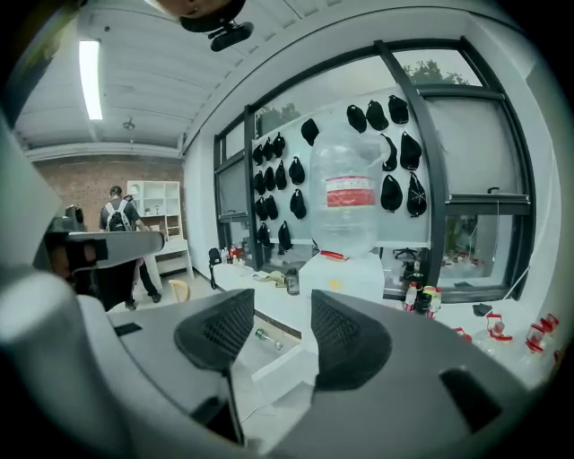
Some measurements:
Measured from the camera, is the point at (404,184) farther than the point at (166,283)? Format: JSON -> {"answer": false}
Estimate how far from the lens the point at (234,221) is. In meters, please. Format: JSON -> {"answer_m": 1.85}
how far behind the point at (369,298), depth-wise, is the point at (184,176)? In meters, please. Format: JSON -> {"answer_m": 2.12}
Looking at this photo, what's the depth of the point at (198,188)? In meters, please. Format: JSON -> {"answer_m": 1.90}
